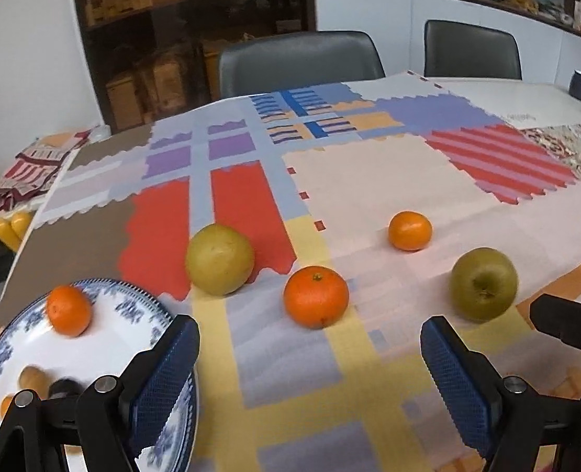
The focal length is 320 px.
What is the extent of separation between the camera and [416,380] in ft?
0.551

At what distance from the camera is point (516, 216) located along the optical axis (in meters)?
0.262

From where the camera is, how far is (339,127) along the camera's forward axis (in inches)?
16.90

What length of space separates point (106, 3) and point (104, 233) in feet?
3.764

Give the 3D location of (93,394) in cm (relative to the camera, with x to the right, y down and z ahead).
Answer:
(-5.4, 4.3, 6.8)

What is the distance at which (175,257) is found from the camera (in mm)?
266

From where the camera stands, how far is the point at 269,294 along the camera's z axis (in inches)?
9.03

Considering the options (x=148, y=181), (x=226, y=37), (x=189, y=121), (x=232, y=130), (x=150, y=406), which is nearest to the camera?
(x=150, y=406)

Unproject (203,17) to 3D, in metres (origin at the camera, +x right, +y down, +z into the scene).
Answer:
(-0.350, -0.838, 1.002)

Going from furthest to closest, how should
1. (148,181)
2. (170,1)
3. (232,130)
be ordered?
(170,1)
(232,130)
(148,181)

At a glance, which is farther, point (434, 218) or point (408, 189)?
point (408, 189)

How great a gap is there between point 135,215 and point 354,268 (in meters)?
0.234

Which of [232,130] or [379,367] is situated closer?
[379,367]

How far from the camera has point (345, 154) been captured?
0.370m

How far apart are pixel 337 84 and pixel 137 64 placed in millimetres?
910

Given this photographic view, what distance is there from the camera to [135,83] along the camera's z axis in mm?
1054

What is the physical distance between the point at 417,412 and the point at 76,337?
0.247 metres

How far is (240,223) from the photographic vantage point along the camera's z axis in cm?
29.1

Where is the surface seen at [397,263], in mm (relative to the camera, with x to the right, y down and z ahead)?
(82, 22, 238)

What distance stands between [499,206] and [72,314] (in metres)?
0.391

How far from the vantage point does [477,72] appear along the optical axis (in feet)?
2.469

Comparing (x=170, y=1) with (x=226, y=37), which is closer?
(x=170, y=1)

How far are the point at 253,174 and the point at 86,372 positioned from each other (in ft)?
0.857
